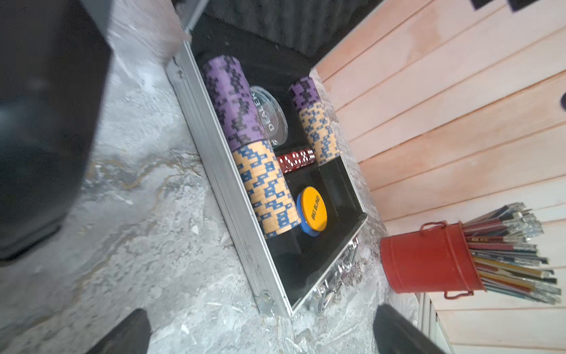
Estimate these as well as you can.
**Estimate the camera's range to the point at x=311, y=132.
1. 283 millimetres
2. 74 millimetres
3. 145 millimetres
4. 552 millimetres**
1

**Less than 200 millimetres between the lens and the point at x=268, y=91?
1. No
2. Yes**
1

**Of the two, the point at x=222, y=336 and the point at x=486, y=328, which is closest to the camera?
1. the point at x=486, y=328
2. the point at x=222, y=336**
2

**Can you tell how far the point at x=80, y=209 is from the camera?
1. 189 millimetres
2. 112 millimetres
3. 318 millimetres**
2

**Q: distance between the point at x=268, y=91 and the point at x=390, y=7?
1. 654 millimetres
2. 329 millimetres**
2

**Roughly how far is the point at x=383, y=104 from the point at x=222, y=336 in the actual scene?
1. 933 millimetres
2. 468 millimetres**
2

